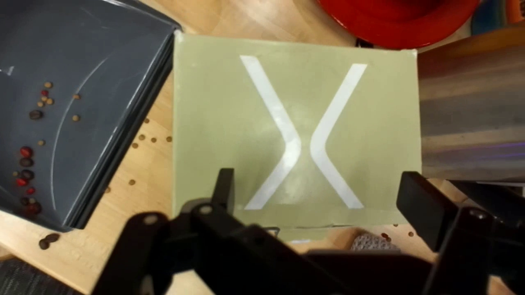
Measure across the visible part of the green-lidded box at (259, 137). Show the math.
Actual size ≈ 15.9 cm
Edges: (173, 130), (420, 150)
Size in pixels = sqrt((420 - 173)^2 + (150 - 130)^2) = 248 px
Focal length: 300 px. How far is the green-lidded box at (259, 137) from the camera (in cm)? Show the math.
Depth = focal length * actual size / size in pixels = 300 * 15.9 / 248 = 19.2 cm
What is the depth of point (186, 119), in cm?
17.2
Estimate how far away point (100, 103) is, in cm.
31.5
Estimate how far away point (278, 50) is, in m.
0.187
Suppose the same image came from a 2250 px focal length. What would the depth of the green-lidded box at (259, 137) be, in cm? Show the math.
Depth = focal length * actual size / size in pixels = 2250 * 15.9 / 248 = 144.3 cm
